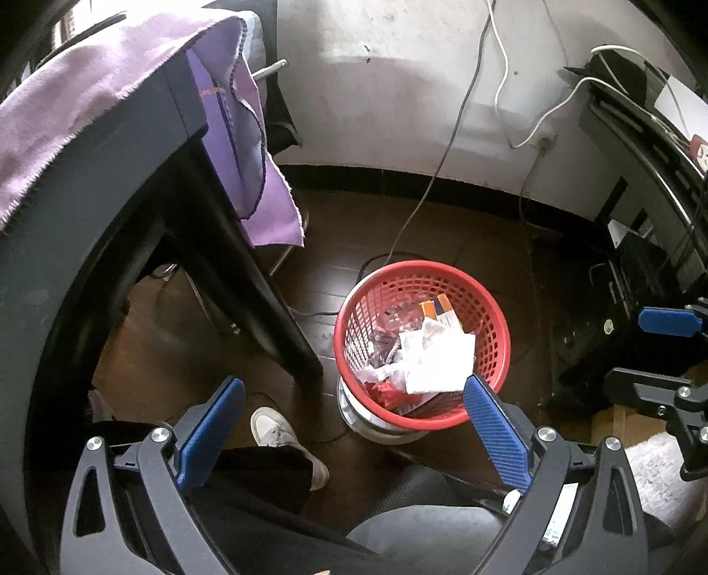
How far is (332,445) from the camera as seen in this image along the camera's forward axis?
0.63 m

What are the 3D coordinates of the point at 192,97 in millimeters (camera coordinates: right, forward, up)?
(-116, 127, 146)

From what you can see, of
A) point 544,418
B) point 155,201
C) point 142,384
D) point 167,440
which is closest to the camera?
point 167,440

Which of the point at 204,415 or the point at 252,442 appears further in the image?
the point at 252,442

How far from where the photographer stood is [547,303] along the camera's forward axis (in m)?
0.79

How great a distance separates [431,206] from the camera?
3.345 ft

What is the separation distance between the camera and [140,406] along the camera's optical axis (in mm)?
662

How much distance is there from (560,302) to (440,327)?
0.78 m

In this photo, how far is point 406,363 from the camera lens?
0.33 metres

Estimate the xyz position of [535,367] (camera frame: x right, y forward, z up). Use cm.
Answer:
(55.7, 68.7, -20.5)

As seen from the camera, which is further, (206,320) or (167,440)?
(206,320)

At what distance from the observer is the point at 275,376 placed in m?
0.72

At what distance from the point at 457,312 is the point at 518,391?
1.638ft

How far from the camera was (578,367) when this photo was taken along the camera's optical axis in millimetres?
535

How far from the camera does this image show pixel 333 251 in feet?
3.03

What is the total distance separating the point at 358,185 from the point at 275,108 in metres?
0.54

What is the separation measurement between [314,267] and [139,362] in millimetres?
747
